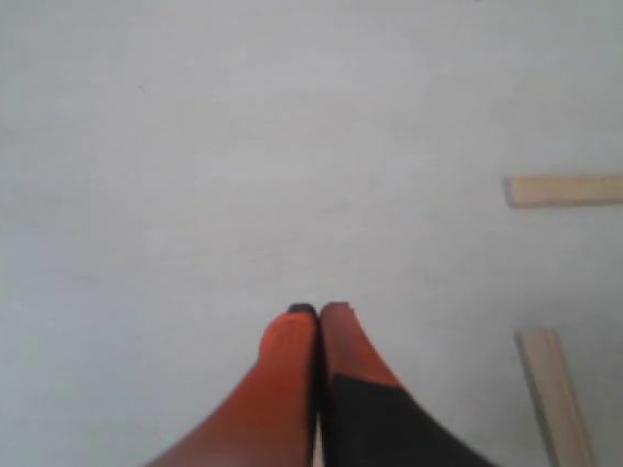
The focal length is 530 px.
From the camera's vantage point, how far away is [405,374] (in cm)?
27.7

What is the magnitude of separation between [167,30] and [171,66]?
24mm

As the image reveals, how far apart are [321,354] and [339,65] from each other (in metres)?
0.250

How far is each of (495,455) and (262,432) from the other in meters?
0.240

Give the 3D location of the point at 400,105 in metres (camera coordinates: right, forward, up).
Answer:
(0.054, 0.318, 0.077)

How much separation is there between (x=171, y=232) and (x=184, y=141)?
2.03 inches

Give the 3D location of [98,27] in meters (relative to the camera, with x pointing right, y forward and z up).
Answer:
(-0.120, 0.299, 0.117)

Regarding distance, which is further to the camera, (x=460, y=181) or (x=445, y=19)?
(x=445, y=19)

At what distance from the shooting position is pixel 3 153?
27.2 centimetres

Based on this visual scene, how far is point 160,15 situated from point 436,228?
0.661ft

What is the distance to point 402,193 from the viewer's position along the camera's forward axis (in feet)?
0.992

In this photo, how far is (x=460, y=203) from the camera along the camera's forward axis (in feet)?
1.006

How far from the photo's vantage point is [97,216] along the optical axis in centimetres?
27.1

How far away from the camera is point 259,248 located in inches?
11.05

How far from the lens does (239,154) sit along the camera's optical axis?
29.2 centimetres

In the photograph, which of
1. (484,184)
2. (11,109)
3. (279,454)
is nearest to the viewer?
(279,454)

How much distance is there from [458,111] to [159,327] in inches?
8.31

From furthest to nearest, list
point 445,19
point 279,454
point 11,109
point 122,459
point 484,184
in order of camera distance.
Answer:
point 445,19, point 484,184, point 11,109, point 122,459, point 279,454

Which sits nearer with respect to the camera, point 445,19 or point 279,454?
point 279,454

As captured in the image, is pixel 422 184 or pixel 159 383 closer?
pixel 159 383

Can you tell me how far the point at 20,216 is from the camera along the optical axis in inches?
10.45

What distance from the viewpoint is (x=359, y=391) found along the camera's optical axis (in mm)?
82

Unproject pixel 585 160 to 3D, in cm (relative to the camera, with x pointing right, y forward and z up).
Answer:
(16.8, 32.8, 4.5)
